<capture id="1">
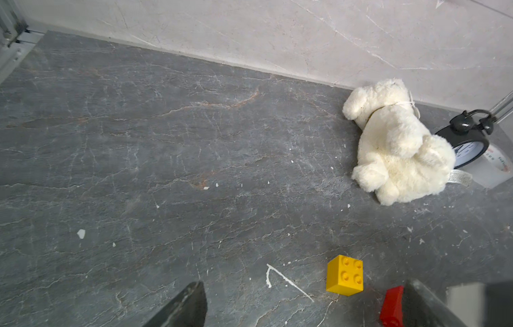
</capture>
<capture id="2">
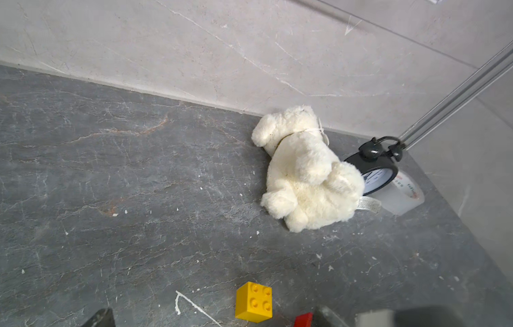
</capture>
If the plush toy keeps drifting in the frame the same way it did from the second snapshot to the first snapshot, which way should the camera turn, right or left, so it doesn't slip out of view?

right

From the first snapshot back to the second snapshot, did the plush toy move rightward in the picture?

no

